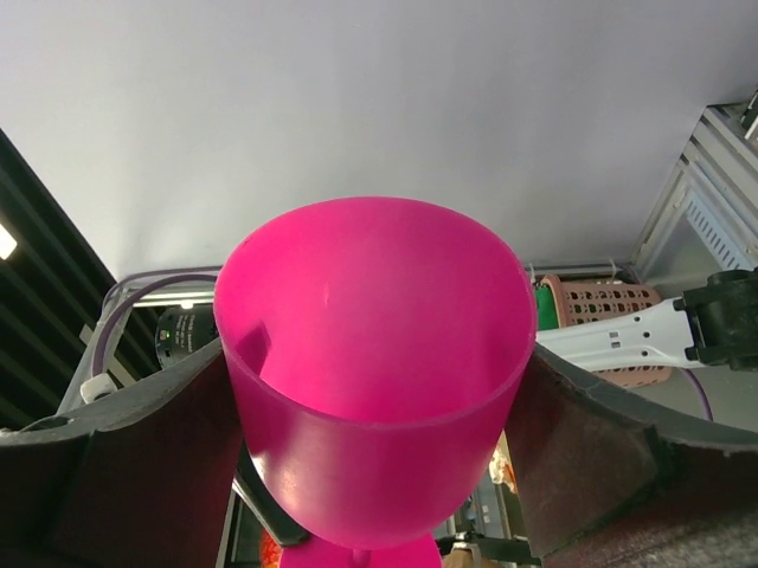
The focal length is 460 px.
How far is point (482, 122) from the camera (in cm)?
60.1
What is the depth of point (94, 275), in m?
2.402
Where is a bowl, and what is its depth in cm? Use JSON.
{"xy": [372, 344], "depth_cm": 16.2}
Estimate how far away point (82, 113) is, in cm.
56.2
